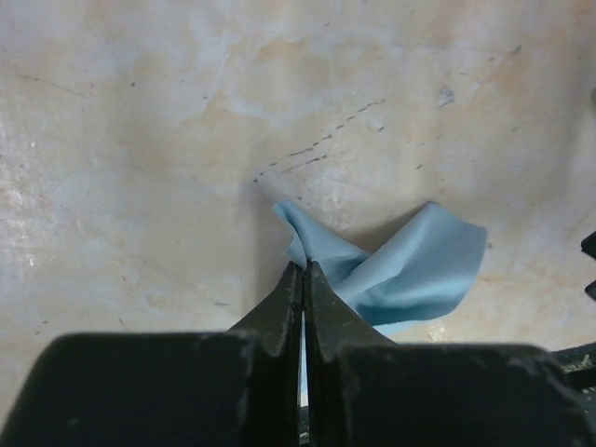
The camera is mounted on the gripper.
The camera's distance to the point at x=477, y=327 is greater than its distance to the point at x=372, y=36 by 71 mm.
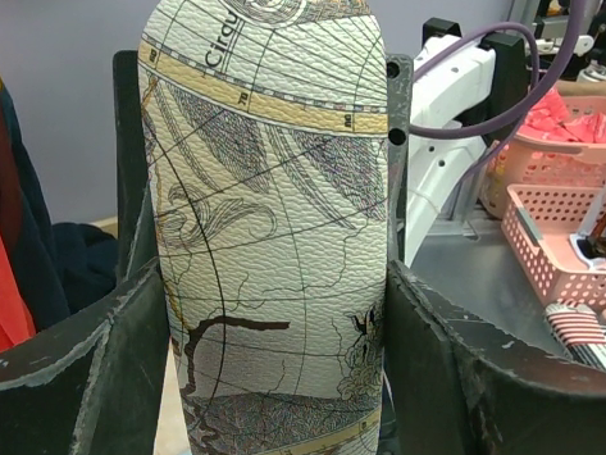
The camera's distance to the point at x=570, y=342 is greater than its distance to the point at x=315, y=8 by 549 mm.
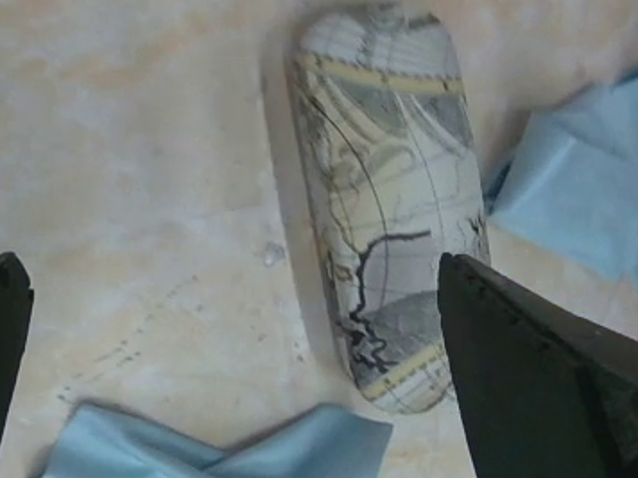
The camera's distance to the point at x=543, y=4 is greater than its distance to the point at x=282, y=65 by 42 mm.
